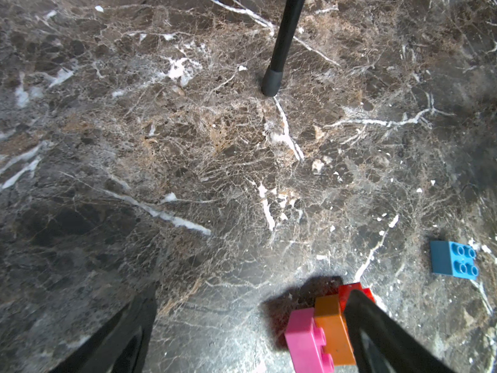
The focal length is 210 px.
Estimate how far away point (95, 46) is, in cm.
18.0
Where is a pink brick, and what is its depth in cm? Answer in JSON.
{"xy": [306, 338], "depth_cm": 13.9}
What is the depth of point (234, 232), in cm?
17.6
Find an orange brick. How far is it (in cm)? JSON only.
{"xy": [329, 317], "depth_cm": 14.8}
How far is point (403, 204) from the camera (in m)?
0.236
